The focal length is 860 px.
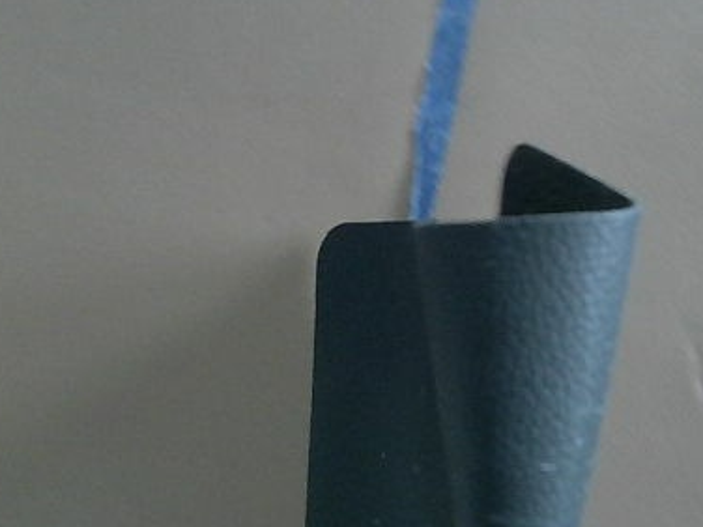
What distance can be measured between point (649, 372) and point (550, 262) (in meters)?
0.10

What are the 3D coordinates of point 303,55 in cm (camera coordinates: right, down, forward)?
(-1.3, -5.7, 24.2)

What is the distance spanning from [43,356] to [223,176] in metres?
0.08

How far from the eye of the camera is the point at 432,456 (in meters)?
0.15

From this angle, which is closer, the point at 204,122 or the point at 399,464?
the point at 399,464

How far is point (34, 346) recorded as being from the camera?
0.27 metres

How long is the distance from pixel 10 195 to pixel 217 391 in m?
0.10

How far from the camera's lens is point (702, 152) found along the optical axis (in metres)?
0.20

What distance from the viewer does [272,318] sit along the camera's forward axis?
241 millimetres

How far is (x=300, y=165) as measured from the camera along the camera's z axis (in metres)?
0.24

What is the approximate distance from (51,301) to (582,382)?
19.7cm

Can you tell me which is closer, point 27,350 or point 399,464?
point 399,464

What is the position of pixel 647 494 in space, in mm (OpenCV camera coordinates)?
(71, 55, 200)

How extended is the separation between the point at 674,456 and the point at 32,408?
0.19m

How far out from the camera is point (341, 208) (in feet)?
0.77

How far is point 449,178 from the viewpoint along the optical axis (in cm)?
22.4

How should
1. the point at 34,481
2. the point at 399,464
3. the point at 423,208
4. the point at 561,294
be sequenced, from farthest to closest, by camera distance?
the point at 34,481 → the point at 423,208 → the point at 399,464 → the point at 561,294

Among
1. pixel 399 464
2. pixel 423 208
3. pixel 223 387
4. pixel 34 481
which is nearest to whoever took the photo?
pixel 399 464

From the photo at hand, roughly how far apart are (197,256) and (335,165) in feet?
0.16

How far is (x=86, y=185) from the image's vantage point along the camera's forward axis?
0.880 ft

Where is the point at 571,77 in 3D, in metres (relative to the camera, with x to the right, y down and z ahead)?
(0.054, -0.046, 0.212)

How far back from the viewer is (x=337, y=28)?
239 mm

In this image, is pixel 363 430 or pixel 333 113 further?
pixel 333 113
